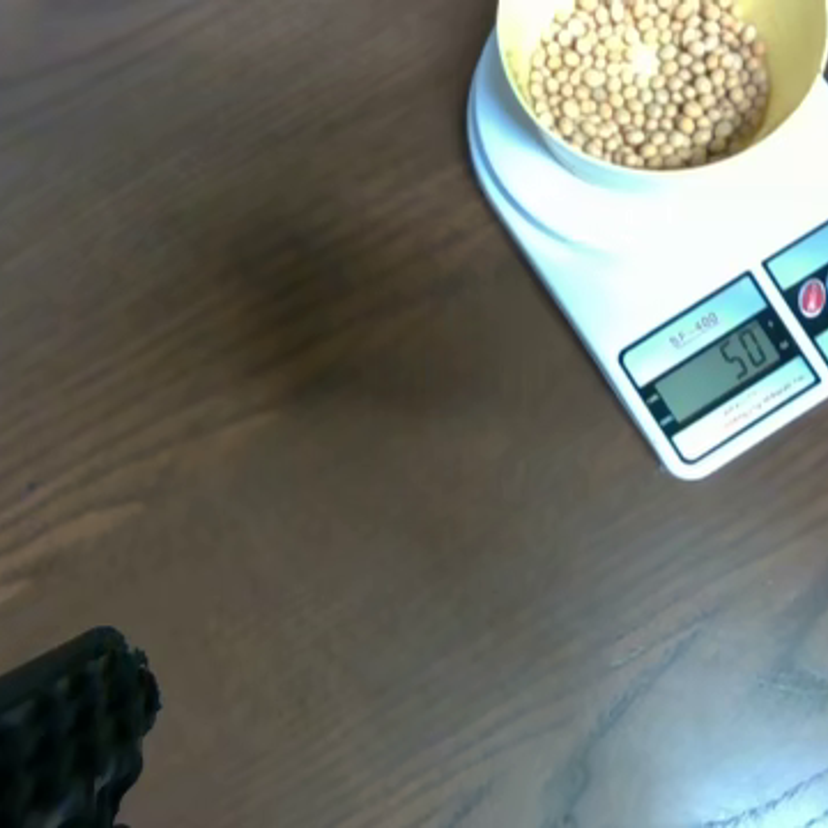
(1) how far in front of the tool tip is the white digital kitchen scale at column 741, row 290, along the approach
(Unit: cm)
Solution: 23 cm
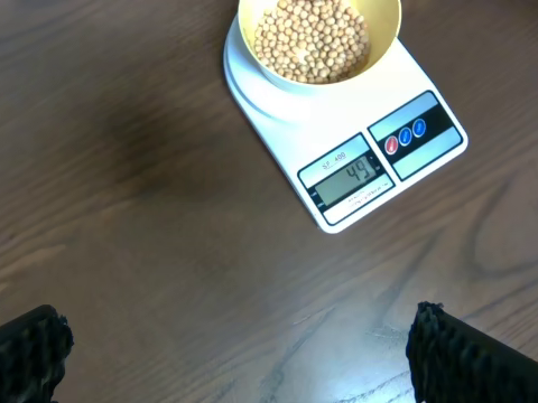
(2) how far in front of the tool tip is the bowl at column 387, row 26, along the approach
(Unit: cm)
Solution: 24 cm
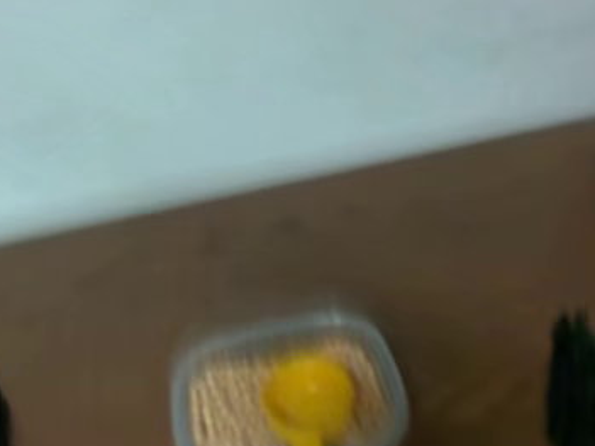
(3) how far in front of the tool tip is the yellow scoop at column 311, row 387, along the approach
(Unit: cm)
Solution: 23 cm
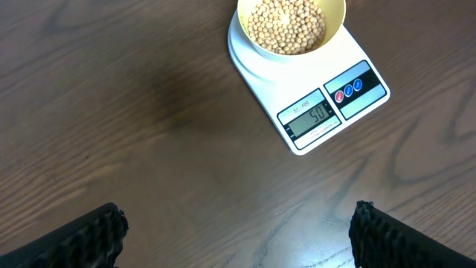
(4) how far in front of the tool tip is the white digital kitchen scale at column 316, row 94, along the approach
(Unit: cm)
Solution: 23 cm
